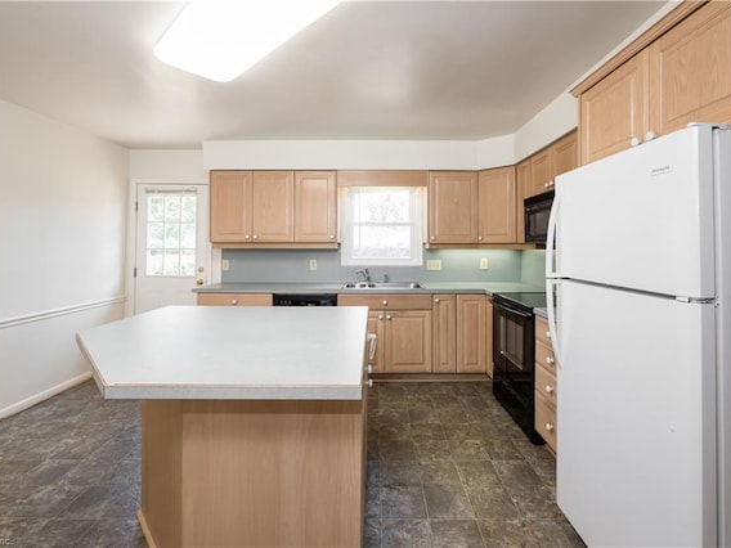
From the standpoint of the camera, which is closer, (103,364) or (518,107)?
(103,364)

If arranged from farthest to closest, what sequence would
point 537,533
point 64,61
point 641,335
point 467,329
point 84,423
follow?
point 467,329 > point 84,423 > point 64,61 > point 537,533 > point 641,335

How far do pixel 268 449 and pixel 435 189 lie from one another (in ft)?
9.94

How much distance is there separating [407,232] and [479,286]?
3.18 feet

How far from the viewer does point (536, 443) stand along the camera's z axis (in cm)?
228

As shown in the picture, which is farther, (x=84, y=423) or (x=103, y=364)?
(x=84, y=423)

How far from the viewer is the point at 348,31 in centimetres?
186

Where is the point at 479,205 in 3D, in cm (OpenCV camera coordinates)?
(115, -69, 360)

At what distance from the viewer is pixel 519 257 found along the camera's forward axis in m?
3.83

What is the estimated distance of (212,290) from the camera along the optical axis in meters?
3.44

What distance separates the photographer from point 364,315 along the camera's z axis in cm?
198

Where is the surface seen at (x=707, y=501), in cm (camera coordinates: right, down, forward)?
(90, 60, 92)

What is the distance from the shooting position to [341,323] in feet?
5.78

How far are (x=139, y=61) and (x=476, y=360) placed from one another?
341 centimetres

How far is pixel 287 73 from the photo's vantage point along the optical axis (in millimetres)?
2321

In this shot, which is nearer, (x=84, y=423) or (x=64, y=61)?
(x=64, y=61)

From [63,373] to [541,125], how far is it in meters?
4.64

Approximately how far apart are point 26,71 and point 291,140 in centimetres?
191

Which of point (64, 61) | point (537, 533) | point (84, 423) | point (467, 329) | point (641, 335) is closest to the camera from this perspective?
point (641, 335)

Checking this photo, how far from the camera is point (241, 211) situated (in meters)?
3.69

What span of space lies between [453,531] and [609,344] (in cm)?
106

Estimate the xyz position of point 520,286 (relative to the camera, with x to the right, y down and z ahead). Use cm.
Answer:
(156, 12, 357)

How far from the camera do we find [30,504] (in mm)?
1808
